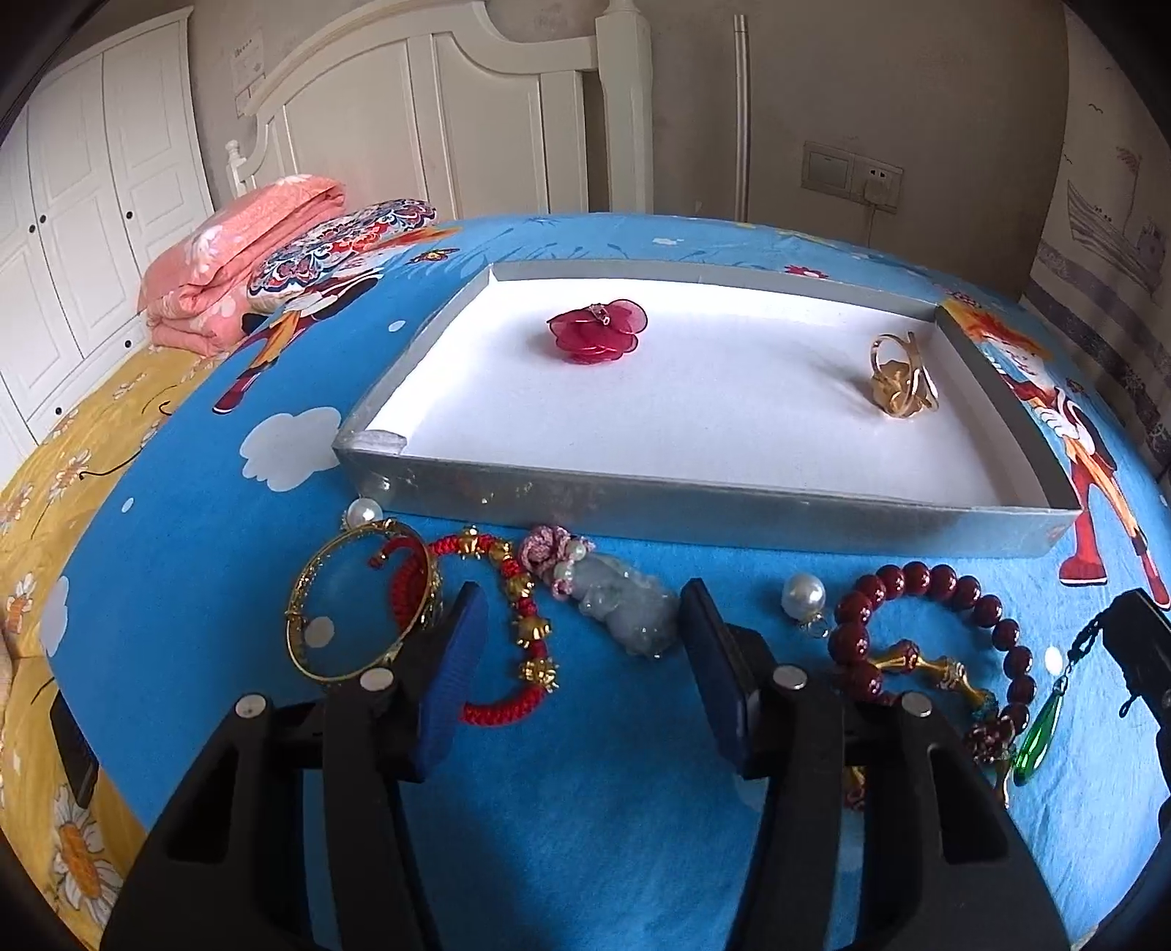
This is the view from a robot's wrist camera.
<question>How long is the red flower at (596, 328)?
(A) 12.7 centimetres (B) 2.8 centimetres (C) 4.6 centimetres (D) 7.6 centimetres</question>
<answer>(C) 4.6 centimetres</answer>
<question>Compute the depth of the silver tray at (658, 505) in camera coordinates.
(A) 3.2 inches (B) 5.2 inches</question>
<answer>(B) 5.2 inches</answer>
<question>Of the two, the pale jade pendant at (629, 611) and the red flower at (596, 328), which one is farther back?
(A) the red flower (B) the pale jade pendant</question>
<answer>(A) the red flower</answer>
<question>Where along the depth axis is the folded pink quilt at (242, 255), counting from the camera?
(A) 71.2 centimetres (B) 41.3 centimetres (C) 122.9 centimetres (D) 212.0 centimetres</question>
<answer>(A) 71.2 centimetres</answer>
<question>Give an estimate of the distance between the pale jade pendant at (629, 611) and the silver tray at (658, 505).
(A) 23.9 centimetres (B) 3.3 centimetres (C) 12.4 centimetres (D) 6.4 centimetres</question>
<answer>(B) 3.3 centimetres</answer>
